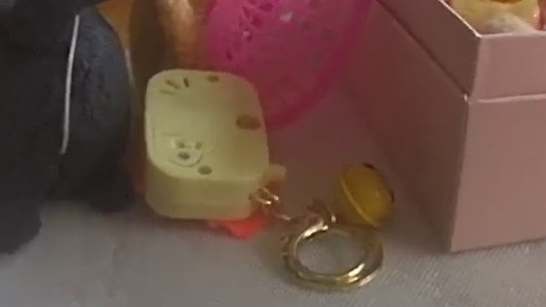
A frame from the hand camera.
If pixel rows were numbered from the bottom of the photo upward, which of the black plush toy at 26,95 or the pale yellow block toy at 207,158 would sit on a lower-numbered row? The pale yellow block toy.
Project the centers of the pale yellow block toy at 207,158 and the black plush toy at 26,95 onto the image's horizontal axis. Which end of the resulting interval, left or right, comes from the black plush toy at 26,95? Left.
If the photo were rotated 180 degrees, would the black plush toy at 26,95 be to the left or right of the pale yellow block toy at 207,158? Right.
